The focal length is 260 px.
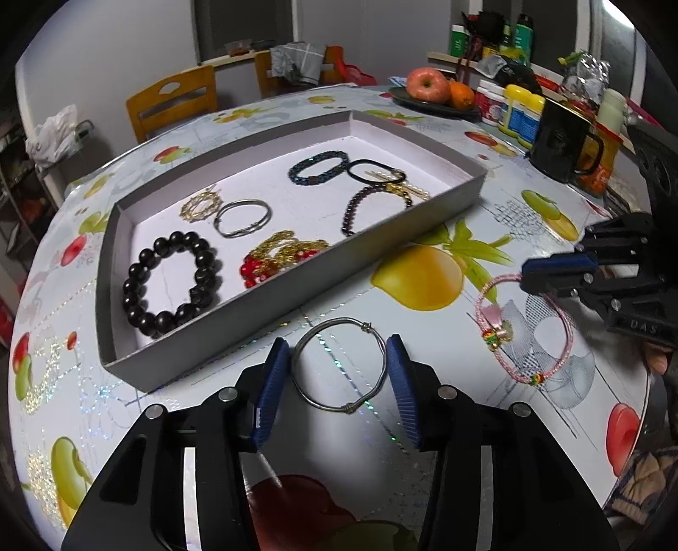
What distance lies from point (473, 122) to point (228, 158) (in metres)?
0.466

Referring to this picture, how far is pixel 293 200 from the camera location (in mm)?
210

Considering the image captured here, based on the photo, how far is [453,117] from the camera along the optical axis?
1.345 feet

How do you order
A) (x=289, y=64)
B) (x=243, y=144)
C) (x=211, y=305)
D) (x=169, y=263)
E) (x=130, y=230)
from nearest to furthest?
1. (x=211, y=305)
2. (x=169, y=263)
3. (x=130, y=230)
4. (x=243, y=144)
5. (x=289, y=64)

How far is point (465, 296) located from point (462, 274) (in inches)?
0.70

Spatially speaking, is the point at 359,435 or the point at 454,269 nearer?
the point at 359,435

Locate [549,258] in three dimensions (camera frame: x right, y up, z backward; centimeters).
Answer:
(14.3, 1.5, -13.5)

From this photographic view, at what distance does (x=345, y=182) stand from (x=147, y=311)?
194mm

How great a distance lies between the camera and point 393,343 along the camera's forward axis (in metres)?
0.114

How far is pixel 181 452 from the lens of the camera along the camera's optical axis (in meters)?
0.061

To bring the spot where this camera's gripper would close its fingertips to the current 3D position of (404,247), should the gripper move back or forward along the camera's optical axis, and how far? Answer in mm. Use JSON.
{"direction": "forward", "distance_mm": 44}

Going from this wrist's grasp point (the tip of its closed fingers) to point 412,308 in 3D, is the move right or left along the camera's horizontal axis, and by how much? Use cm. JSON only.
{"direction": "right", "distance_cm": 4.2}

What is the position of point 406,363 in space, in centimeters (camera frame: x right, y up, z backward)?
(2.6, -3.3, -9.7)

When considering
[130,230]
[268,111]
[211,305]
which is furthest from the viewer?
[268,111]

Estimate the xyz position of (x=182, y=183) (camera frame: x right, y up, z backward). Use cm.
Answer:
(-15.8, 9.7, -21.5)

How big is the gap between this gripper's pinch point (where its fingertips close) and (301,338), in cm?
2.0

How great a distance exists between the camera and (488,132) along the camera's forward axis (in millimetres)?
373

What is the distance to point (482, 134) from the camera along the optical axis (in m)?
0.359

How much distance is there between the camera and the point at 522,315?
137 mm

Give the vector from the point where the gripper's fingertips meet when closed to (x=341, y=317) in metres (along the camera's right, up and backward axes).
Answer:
(0.001, 0.014, -0.011)

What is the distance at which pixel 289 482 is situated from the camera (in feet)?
0.286

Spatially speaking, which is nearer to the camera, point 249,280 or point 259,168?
point 249,280

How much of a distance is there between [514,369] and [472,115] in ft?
1.724

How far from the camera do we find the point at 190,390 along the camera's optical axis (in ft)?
0.369

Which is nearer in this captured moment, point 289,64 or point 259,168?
point 259,168

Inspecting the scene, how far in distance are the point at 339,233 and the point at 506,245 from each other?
0.134 metres

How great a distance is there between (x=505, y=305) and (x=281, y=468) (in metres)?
0.156
